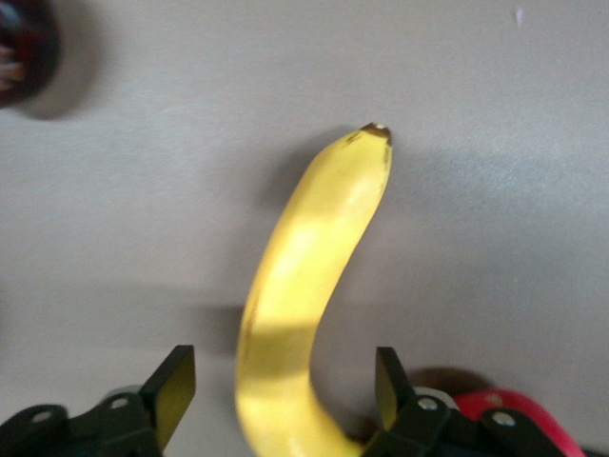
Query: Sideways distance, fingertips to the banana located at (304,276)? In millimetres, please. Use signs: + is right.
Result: +9
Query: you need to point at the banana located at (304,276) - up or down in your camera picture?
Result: up
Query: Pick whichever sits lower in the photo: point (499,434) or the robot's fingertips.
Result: point (499,434)
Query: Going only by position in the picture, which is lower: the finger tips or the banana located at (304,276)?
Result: the finger tips
